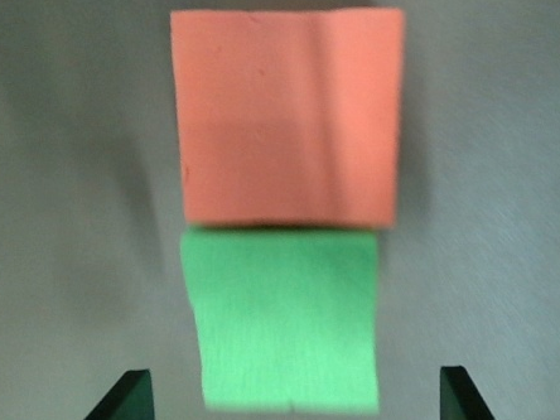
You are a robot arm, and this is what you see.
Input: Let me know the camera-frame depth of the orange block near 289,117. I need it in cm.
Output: 13.3
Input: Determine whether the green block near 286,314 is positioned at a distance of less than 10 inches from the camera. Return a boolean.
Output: True
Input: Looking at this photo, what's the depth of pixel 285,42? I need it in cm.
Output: 12.8
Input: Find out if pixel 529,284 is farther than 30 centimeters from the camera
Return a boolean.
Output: False
